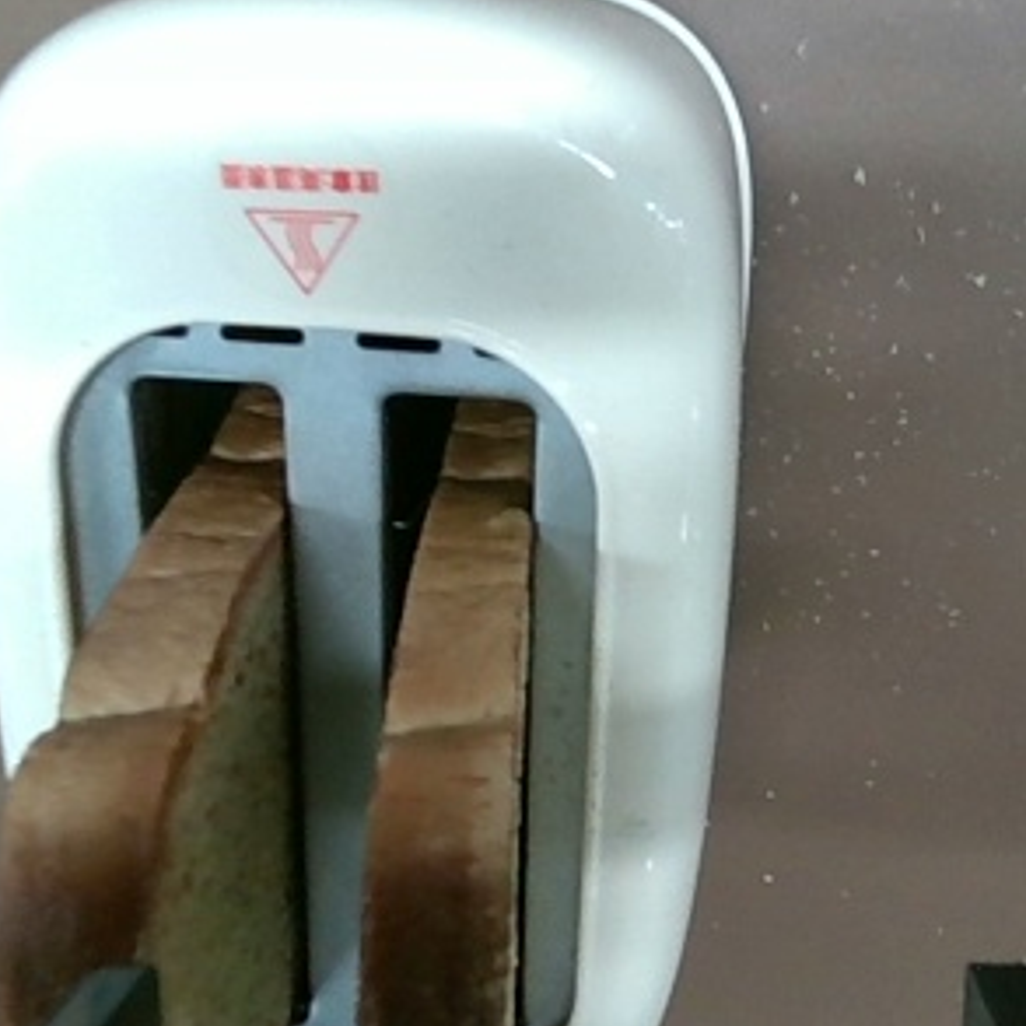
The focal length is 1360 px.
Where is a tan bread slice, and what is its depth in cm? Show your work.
Pixel: (449, 765)
Edges: (369, 847), (519, 853)
Size in pixels = √((519 − 369)² + (853 − 847)²) = 150 px
True size ≈ 1.8 cm
Distance from the camera = focal length × true size / size in pixels = 1360 × 1.8 / 150 = 16.3 cm
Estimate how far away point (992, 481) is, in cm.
38.5
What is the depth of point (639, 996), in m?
0.255
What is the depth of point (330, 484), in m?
0.225
